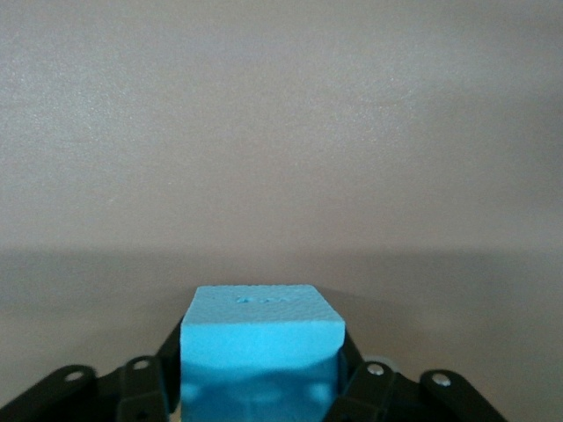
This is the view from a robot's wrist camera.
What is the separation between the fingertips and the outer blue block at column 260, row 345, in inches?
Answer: ~2.0 in
